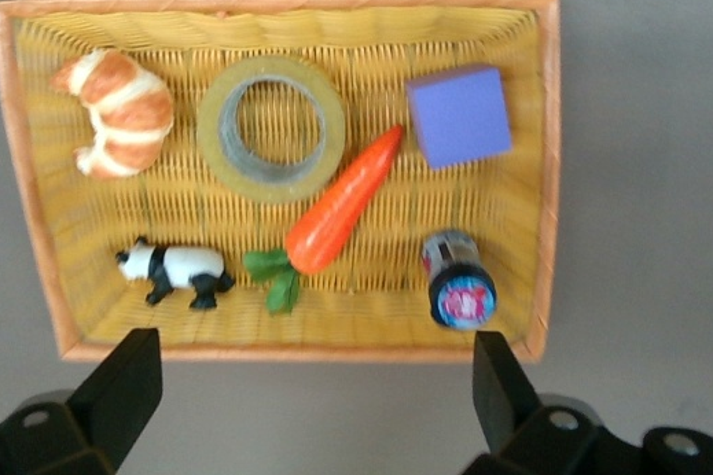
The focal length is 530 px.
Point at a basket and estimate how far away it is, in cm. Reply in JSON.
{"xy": [360, 312], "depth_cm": 45.9}
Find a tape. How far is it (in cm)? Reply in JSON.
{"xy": [265, 181], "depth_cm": 40.3}
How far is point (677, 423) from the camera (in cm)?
51.6
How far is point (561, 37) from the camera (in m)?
0.424
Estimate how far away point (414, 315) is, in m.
0.453
